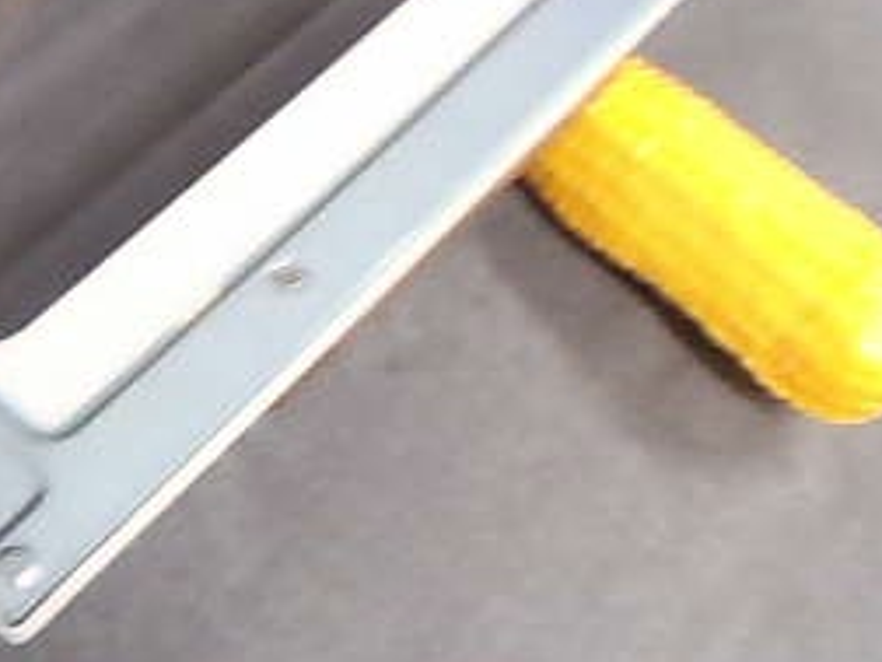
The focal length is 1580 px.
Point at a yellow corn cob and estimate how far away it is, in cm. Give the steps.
Pixel: (792, 281)
Edge pixels: (695, 315), (807, 176)
Apparent size = sqrt((807 - 695)^2 + (315 - 176)^2) = 179 px
True size ≈ 4.2 cm
Depth = focal length * true size / apparent size = 1580 * 4.2 / 179 = 37.1 cm
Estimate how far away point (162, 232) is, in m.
0.295
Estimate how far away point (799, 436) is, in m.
0.414
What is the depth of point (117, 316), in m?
0.285
